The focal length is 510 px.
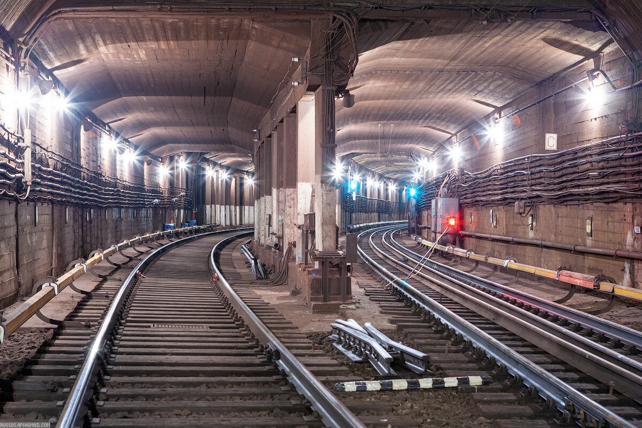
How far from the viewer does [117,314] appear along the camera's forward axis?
8016 millimetres

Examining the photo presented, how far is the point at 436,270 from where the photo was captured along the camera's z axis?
49.6 feet

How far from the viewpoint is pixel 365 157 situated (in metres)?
33.5

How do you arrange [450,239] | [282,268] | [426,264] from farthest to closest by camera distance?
[450,239] > [426,264] > [282,268]

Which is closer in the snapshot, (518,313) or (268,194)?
(518,313)

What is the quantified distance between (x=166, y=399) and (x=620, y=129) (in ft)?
32.7

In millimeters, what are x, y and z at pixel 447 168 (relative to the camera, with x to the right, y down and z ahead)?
(6096, -2204, 24375)

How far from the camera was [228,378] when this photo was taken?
521cm

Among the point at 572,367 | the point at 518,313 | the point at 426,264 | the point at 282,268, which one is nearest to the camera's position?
the point at 572,367

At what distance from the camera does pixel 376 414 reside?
446cm

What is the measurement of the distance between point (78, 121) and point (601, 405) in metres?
15.3

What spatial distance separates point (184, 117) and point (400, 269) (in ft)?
32.7

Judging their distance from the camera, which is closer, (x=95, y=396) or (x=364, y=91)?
(x=95, y=396)

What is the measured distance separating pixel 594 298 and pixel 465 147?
36.9 ft

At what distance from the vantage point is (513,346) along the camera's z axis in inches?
269

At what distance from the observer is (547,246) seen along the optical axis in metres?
13.3

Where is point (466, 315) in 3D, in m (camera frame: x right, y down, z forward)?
(2.60, 1.81, 9.02)

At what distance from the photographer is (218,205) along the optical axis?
3947cm

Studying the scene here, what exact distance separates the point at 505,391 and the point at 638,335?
2.79 metres

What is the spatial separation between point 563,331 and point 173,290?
813 centimetres

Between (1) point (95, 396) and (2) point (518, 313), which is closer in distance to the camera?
(1) point (95, 396)

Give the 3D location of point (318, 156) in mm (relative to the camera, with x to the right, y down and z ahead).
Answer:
(-48, -1136, 9992)

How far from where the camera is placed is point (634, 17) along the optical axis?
8938 millimetres
